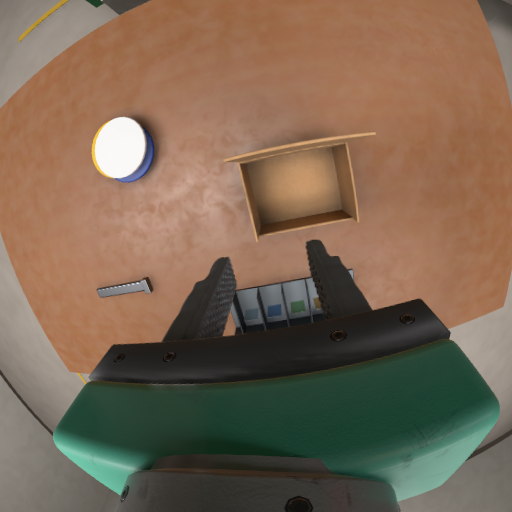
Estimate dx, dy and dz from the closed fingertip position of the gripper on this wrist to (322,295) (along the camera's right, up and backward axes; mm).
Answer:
(21, -13, 68)

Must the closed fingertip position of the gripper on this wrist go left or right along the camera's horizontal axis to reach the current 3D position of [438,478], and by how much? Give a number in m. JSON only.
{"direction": "right", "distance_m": 0.037}

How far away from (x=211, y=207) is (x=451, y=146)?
53.6cm

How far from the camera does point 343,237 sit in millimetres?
495

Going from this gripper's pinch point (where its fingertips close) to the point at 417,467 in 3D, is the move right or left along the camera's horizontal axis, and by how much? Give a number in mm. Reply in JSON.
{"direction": "right", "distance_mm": 21}

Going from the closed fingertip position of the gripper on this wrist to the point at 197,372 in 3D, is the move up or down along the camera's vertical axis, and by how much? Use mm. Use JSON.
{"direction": "down", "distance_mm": 26}

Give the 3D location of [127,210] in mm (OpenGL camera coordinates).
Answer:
(-279, 99, -502)

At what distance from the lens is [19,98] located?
39.7 cm

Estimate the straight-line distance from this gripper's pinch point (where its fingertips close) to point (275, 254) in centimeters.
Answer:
33.3

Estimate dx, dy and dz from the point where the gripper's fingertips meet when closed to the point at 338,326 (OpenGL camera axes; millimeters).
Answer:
(13, -14, 117)

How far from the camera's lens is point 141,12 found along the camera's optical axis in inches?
13.22

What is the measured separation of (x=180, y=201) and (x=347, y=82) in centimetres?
40.5

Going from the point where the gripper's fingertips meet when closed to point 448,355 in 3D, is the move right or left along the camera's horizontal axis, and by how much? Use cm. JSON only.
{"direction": "right", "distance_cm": 3.4}

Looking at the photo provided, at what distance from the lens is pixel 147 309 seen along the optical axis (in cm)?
58.9

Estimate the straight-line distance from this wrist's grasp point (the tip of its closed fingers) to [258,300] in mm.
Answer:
326

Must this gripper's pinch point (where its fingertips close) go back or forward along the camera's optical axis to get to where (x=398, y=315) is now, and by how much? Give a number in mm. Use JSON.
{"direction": "back", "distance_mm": 121}

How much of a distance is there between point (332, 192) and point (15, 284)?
2738mm

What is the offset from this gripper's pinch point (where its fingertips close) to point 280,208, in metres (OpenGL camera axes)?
(0.036, 0.096, -0.294)

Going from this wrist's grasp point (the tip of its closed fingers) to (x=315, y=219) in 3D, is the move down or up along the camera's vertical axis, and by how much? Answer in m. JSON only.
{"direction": "up", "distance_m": 0.071}

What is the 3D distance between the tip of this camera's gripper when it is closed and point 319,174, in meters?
0.327
